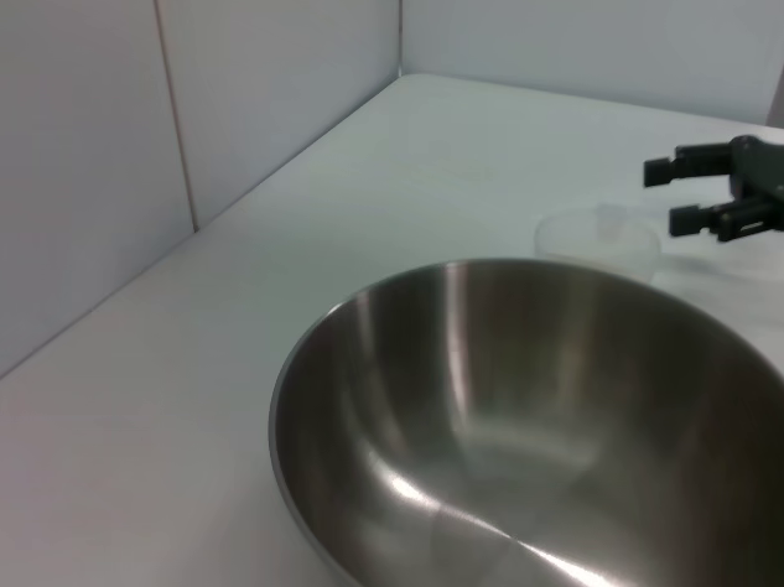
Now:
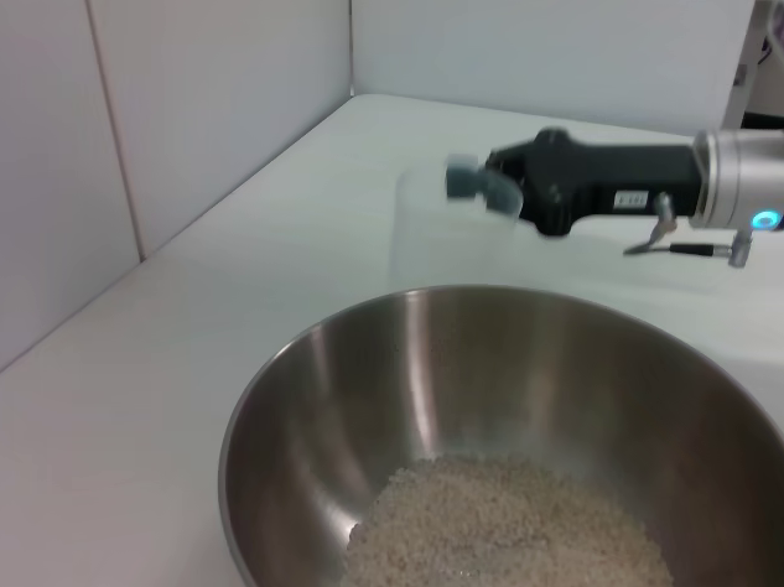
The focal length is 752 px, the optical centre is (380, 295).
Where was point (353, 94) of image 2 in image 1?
[401, 74]
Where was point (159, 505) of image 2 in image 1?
[211, 452]
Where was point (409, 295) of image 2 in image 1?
[449, 267]
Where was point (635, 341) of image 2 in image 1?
[664, 318]
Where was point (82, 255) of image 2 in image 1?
[143, 222]
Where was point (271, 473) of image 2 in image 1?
[317, 424]
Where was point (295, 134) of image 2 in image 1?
[343, 113]
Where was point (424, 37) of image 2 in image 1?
[472, 22]
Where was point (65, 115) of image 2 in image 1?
[132, 89]
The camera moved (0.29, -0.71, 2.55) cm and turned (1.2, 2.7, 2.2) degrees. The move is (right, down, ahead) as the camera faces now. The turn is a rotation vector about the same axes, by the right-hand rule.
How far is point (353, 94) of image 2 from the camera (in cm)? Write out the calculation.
Match in image 1: (401, 74)
Lens distortion: small
Corrected for the turn = (401, 74) rotated by (-1.2, -2.7, -2.2) degrees = (357, 91)
Parallax in x = 357 - 353 = 4 px, too small to triangulate
Estimated depth: about 87.3 cm
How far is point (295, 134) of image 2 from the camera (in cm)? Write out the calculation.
Match in image 1: (343, 113)
Lens distortion: small
Corrected for the turn = (343, 113) rotated by (-1.2, -2.7, -2.2) degrees = (301, 131)
Parallax in x = 301 - 295 = 6 px, too small to triangulate
Estimated depth: about 76.1 cm
